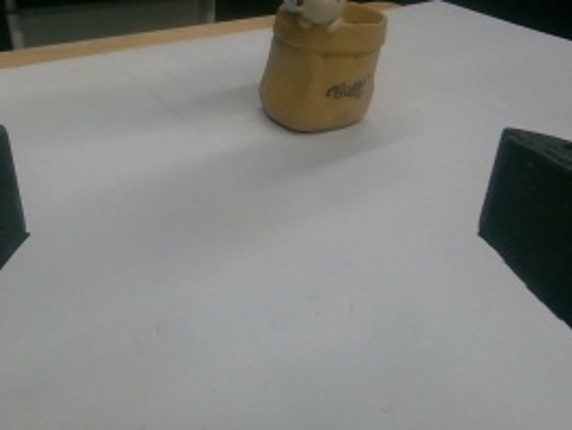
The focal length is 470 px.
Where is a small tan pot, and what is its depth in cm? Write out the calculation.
Position in the image: (321, 69)
Edges: (271, 43), (374, 66)
Apparent span = sqrt((374 - 271)**2 + (66 - 43)**2) = 106 px
Real span ~ 10.8 cm
Distance = focal length * real span / apparent span = 470 * 10.8 / 106 = 47.9 cm
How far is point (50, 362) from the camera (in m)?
0.255
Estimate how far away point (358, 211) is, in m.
0.396
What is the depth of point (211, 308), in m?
0.305
